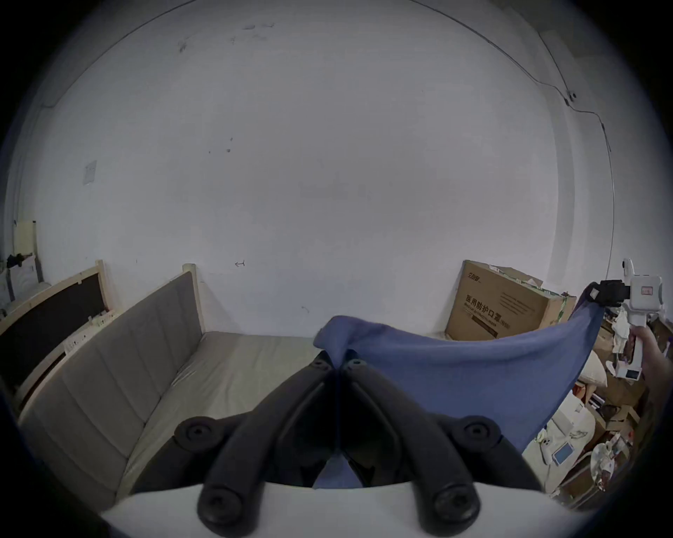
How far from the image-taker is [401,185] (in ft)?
2.922

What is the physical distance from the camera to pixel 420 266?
1020 mm

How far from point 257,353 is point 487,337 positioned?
1.174 m

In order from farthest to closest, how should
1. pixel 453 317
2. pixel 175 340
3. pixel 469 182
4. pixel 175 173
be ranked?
1. pixel 453 317
2. pixel 469 182
3. pixel 175 173
4. pixel 175 340

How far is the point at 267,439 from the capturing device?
1.70 inches

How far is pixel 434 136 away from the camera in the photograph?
83.0 cm

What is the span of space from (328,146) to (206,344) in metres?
1.132

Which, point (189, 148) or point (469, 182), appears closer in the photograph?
point (189, 148)

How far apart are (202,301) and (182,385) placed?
473 mm

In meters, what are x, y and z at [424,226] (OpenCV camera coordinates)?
(0.456, -0.229, 0.962)

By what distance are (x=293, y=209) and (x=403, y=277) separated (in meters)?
0.652

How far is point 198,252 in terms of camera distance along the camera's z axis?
0.838 meters

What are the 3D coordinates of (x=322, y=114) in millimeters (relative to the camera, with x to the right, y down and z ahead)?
(-66, -730, 745)

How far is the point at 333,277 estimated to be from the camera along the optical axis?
970 millimetres

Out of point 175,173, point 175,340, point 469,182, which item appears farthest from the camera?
point 469,182

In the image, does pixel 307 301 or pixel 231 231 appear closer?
pixel 231 231

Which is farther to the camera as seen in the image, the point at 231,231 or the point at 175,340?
the point at 231,231

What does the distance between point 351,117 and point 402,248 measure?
703 millimetres

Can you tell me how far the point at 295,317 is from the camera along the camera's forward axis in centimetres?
99.9

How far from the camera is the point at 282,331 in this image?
3.319ft

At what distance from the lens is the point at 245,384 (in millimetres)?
652

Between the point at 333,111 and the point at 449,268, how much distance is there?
41.43 inches

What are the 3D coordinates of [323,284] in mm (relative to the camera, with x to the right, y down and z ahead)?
(-66, 70, 970)
